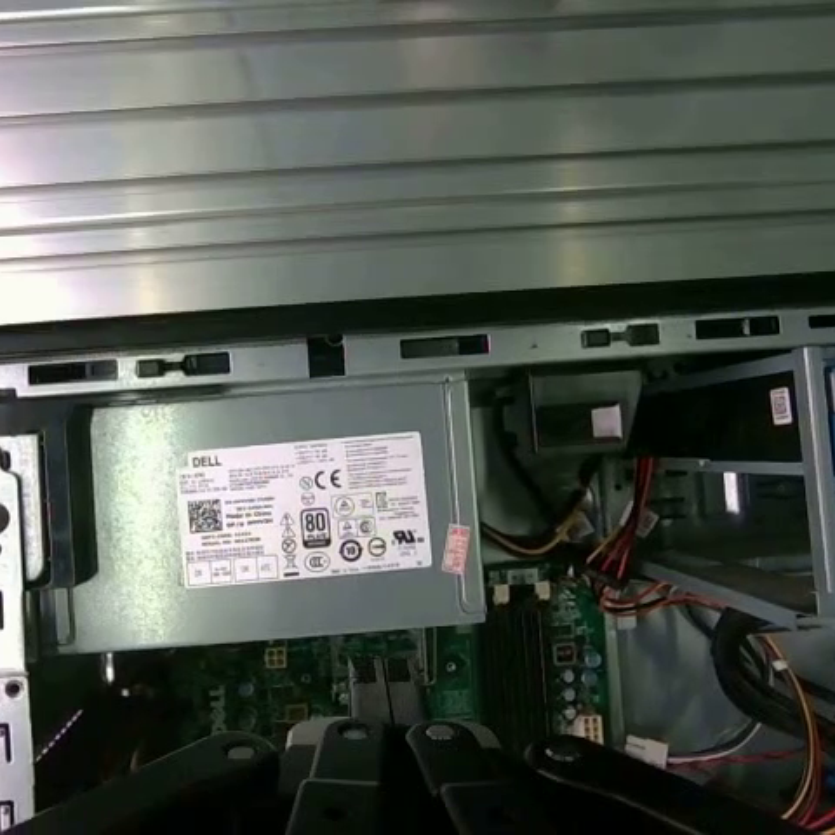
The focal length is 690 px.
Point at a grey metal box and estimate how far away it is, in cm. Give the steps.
Location: (134, 604)
Opposite edges: (96, 526), (474, 497)
Size in the image = sqrt((474 - 96)**2 + (526 - 497)**2) = 379 px
True size ~ 11.8 cm
Depth = focal length * true size / size in the image = 690 * 11.8 / 379 = 21.5 cm
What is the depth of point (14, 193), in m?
0.38
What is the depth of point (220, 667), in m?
0.35
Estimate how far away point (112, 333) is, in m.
0.20
